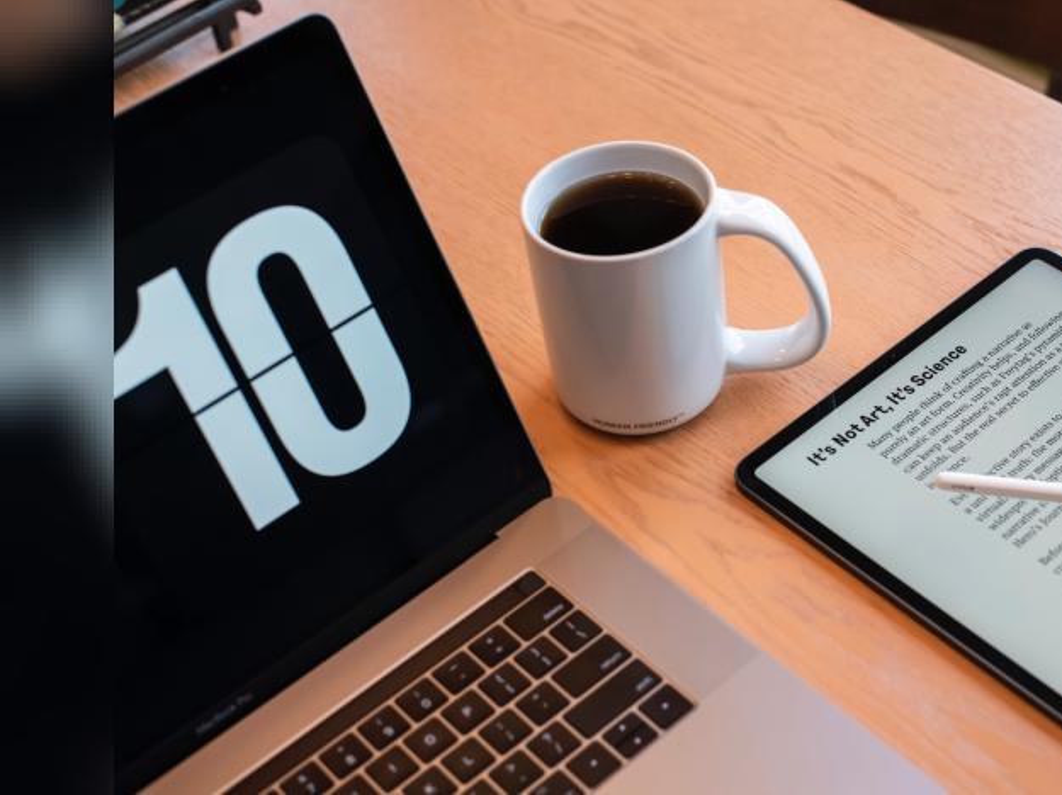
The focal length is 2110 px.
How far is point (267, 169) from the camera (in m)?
0.722
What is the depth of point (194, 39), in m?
1.023
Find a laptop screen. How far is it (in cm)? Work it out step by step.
Pixel: (284, 393)
Edge pixels: (264, 699), (311, 19)
Size in the image = √((311 − 264)² + (699 − 19)²) = 682 px
Real size ≈ 23.6 cm
Distance from the camera = focal length × real size ÷ size in the image = 2110 × 23.6 ÷ 682 = 73.0 cm
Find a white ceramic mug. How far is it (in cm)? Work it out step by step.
Pixel: (658, 299)
Edge pixels: (522, 228), (794, 364)
Size in the image = √((794 − 522)² + (364 − 228)²) = 304 px
Real size ≈ 11.3 cm
Distance from the camera = focal length × real size ÷ size in the image = 2110 × 11.3 ÷ 304 = 78.4 cm
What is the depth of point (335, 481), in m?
0.747
